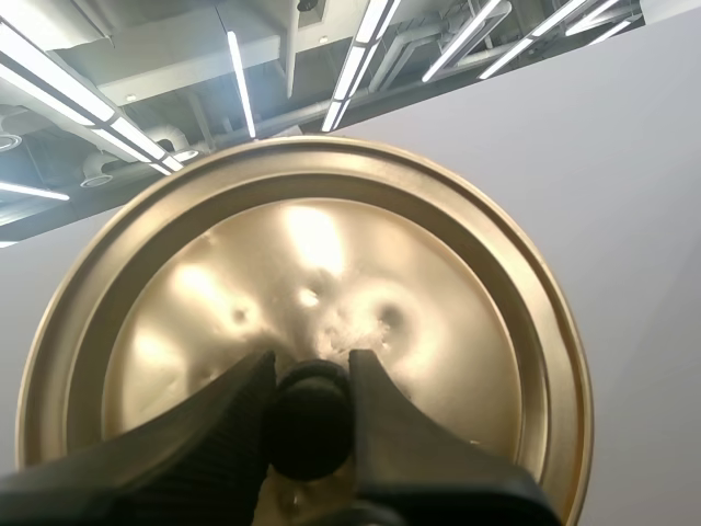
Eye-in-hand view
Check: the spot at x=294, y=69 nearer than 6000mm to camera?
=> Yes
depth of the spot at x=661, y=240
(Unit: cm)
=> Its depth is about 53cm.
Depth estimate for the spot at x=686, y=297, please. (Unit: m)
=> Roughly 0.54m from the viewpoint.
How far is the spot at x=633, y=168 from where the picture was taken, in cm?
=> It's roughly 52cm from the lens.
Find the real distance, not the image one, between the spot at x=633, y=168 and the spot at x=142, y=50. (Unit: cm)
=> Around 278cm.
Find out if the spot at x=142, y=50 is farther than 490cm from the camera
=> No
